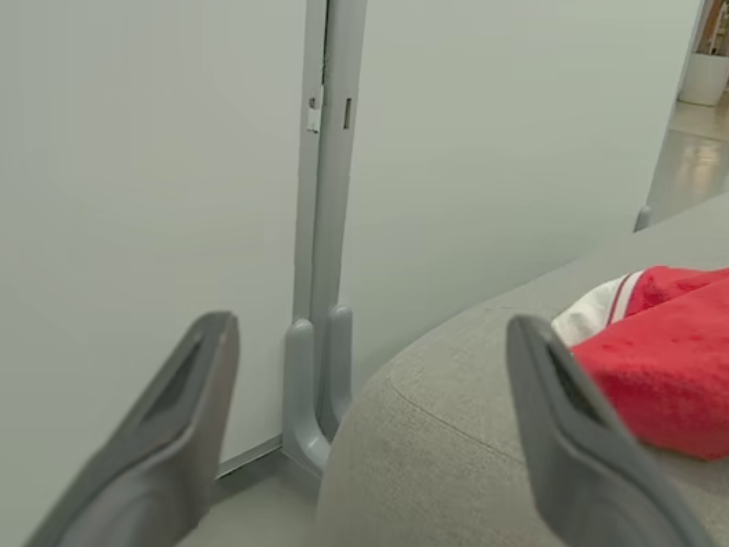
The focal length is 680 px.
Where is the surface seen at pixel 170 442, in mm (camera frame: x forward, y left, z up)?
(78, 23, -20)

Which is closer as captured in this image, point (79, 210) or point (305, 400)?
point (79, 210)

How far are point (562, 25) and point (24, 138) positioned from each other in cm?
78.5

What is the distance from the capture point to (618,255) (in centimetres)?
77.4

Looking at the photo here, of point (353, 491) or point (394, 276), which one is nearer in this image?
point (353, 491)

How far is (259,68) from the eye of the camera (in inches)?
25.68

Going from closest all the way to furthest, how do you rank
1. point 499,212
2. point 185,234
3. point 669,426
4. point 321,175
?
point 669,426 < point 185,234 < point 321,175 < point 499,212

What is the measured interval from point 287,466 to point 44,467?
1.179 ft

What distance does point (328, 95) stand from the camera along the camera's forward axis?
2.420ft

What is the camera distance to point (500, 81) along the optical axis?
3.077ft

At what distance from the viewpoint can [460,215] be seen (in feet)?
3.21

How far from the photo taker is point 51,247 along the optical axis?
55.0cm

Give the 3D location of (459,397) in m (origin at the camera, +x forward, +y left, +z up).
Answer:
(0.500, -0.072, -0.093)

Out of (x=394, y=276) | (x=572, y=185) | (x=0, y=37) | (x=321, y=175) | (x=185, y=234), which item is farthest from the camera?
(x=572, y=185)

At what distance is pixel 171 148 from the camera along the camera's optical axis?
60.7 cm

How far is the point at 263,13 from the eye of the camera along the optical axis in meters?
0.63

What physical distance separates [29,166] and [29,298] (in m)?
0.11

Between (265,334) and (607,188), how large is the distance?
0.81 metres

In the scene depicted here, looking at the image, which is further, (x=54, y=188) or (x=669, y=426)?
(x=54, y=188)

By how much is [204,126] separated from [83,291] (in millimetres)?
186

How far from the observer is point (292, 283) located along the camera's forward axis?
30.67 inches

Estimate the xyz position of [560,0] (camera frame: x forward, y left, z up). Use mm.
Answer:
(974, -280, 390)

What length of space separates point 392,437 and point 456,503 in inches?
2.85
